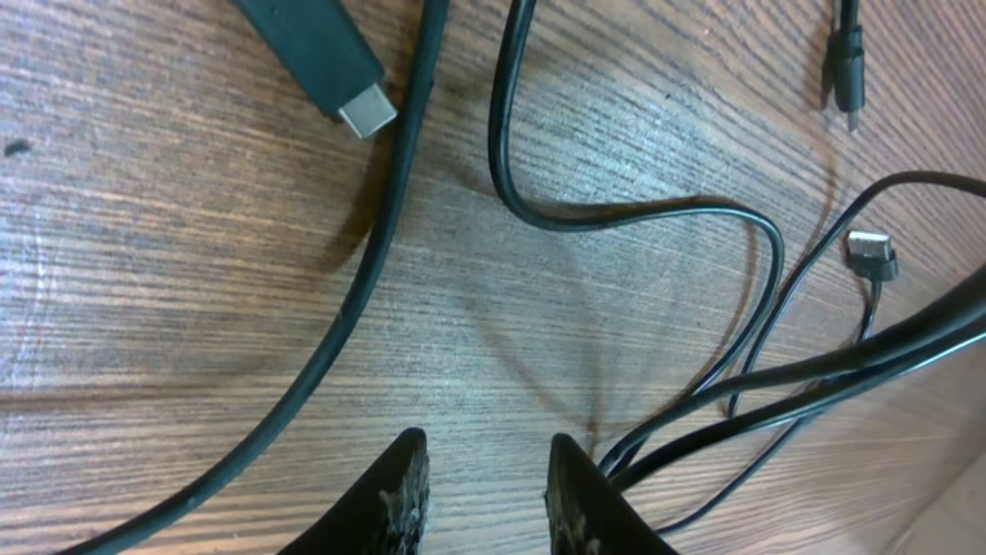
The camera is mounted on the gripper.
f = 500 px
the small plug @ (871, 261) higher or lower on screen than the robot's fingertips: higher
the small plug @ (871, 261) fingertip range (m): 0.18
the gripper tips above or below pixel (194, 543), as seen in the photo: above
